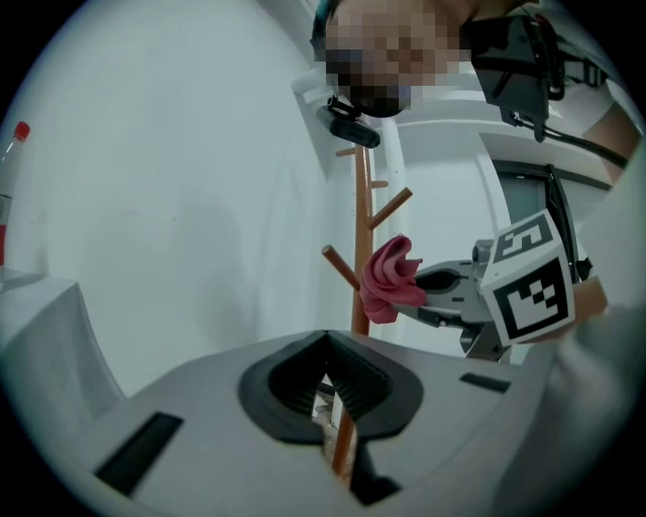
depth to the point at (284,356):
7 cm.
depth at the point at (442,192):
65 cm.
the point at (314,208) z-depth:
87 cm.
